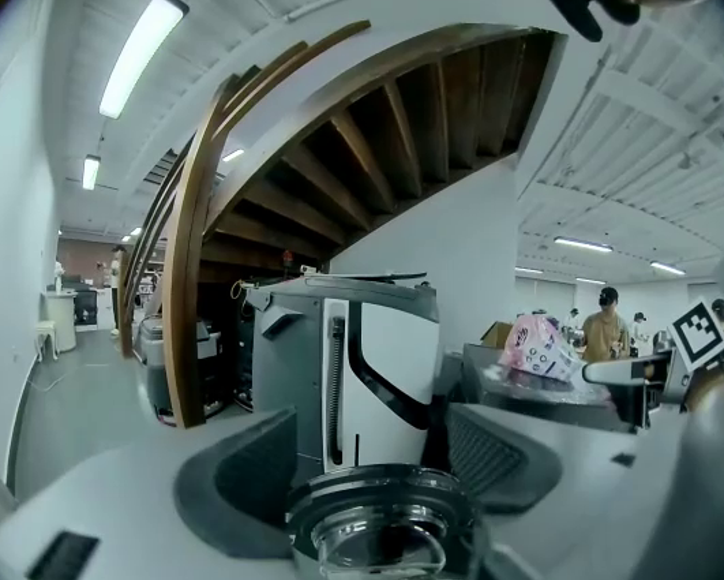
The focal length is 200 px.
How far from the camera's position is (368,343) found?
572 mm

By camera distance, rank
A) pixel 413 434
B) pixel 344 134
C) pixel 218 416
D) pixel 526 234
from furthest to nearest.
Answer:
pixel 526 234
pixel 218 416
pixel 344 134
pixel 413 434

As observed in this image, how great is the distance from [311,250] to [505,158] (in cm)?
201.6

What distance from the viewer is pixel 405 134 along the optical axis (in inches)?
39.71

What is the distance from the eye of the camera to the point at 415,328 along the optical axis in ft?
1.897

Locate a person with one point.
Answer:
(603, 330)

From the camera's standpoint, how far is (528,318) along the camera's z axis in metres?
0.536

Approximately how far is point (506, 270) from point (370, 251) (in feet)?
4.125

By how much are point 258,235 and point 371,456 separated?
138.6 cm

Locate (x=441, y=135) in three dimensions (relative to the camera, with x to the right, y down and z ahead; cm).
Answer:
(48.6, -98.6, 109.3)

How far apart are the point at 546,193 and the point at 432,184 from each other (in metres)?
1.617

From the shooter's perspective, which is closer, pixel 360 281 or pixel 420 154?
pixel 360 281

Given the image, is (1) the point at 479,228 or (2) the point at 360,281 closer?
(2) the point at 360,281

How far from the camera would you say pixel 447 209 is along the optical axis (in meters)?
1.701

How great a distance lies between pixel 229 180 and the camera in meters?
0.900

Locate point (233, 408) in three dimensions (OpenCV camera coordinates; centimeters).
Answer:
(-105.6, 94.5, 135.7)

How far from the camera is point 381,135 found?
1.021 meters

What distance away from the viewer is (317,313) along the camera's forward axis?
595mm
